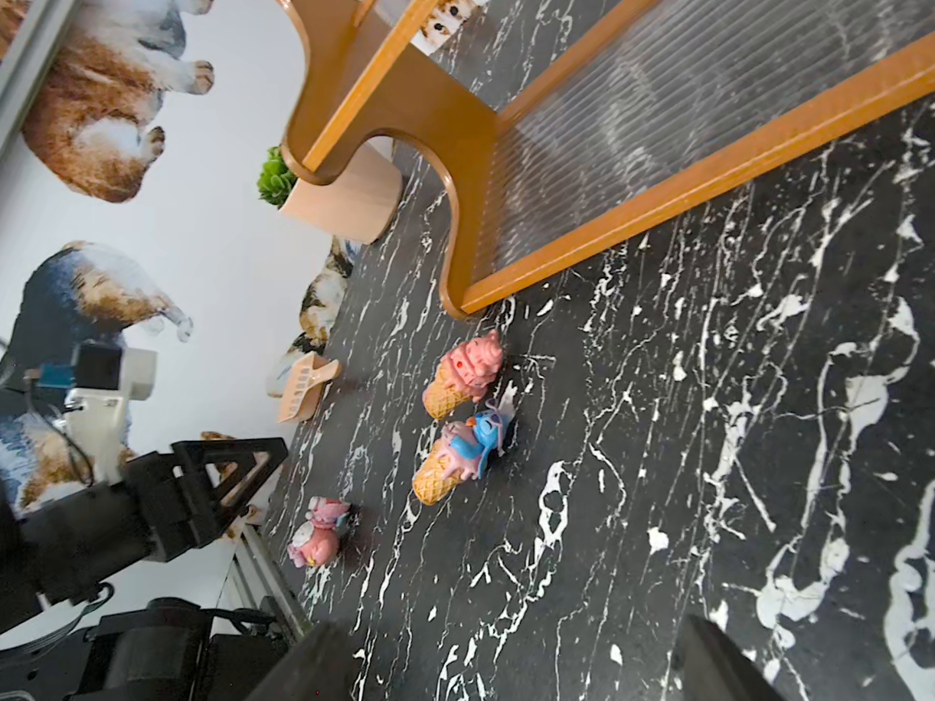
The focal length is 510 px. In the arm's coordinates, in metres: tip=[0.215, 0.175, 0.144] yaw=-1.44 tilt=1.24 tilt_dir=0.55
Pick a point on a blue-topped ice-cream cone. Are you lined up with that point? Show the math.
Blue-topped ice-cream cone: pixel (458, 463)
Going straight down, the gripper lands at: (830, 679)
Error right in the picture ≈ -0.177 m
Error up in the picture ≈ 0.114 m
Picture right, in the arm's axes = (cos(yaw), sin(yaw)) = (cos(-1.44), sin(-1.44)) = (0.130, -0.991)
Picture up, in the arm's axes = (-sin(yaw), cos(yaw)) = (0.991, 0.130)
Move = error right · picture right + error up · picture up = -0.177 · (0.130, -0.991) + 0.114 · (0.991, 0.130) = (0.090, 0.190) m
Goal = tip + move = (0.215, 0.175) + (0.090, 0.190) = (0.305, 0.365) m
Length of the move = √(0.090² + 0.190²) = 0.210 m
Lined up (within 0.02 m)? 0.210 ≥ 0.02, so no
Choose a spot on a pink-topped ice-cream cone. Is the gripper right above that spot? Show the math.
Pink-topped ice-cream cone: pixel (462, 375)
Going straight down, the gripper lands at: (830, 679)
Error right in the picture ≈ -0.176 m
Error up in the picture ≈ 0.172 m
Picture right, in the arm's axes = (cos(yaw), sin(yaw)) = (cos(-1.44), sin(-1.44)) = (0.130, -0.991)
Picture up, in the arm's axes = (-sin(yaw), cos(yaw)) = (0.991, 0.130)
Move = error right · picture right + error up · picture up = -0.176 · (0.130, -0.991) + 0.172 · (0.991, 0.130) = (0.148, 0.197) m
Goal = tip + move = (0.215, 0.175) + (0.148, 0.197) = (0.363, 0.372) m
Length of the move = √(0.148² + 0.197²) = 0.246 m
Lined up (within 0.02 m)? 0.246 ≥ 0.02, so no
